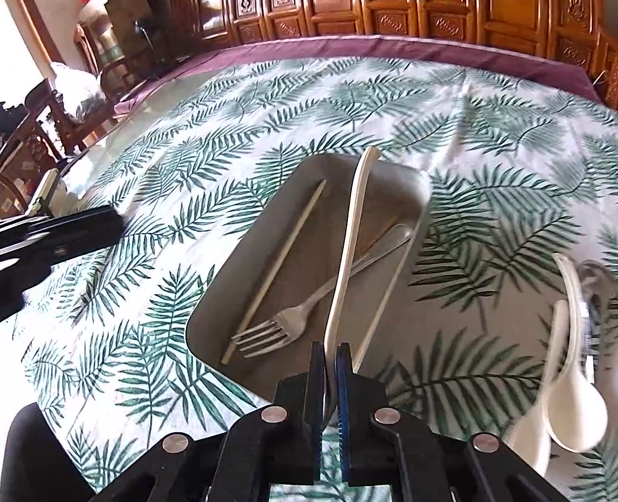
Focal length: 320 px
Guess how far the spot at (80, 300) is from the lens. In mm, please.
329 millimetres.
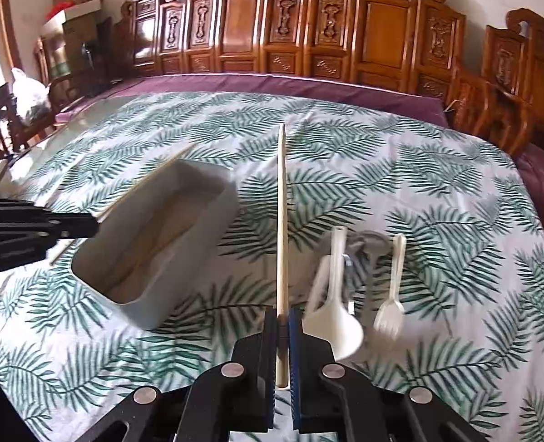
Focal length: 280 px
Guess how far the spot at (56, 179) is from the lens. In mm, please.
482 millimetres.
